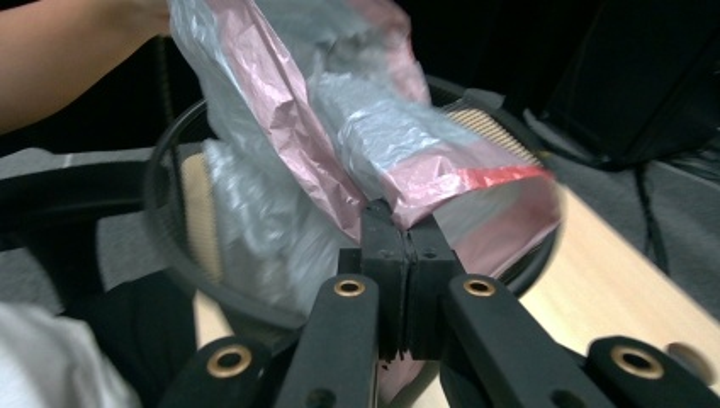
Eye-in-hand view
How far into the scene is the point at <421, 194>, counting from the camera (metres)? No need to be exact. 0.1 meters
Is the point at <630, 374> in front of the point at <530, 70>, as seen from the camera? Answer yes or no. yes
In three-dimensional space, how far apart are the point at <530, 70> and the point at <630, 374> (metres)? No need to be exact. 1.8 meters
